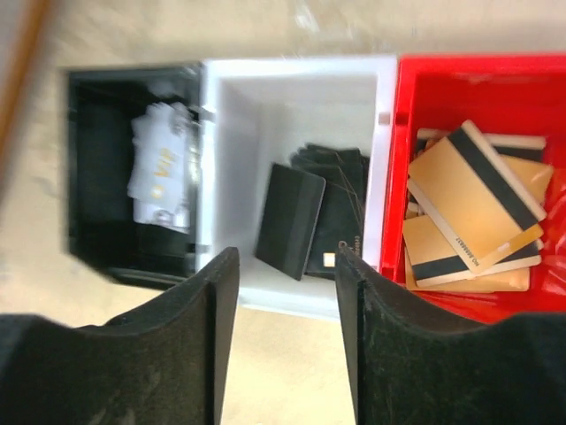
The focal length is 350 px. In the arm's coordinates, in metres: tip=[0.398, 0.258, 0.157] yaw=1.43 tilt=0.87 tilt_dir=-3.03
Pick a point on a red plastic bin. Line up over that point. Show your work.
Red plastic bin: pixel (511, 95)
Spot straight below the gripper: (334, 228)
Error right in the image ≈ 0.112 m
Error up in the image ≈ 0.085 m
Image right, in the arm's axes = (cos(yaw), sin(yaw)) = (cos(1.43), sin(1.43)) = (0.140, 0.990)
Image up, in the arm's axes = (-sin(yaw), cos(yaw)) = (-0.990, 0.140)
Move = error right * image right + error up * image up = 0.112 * (0.140, 0.990) + 0.085 * (-0.990, 0.140) = (-0.068, 0.123) m
New position = tip + move = (0.398, 0.258) + (-0.068, 0.123) = (0.330, 0.381) m
Length of the move = sqrt((-0.068)^2 + 0.123^2) = 0.141 m
Lined up to begin with (within 0.02 m)? 0.141 >= 0.02, so no
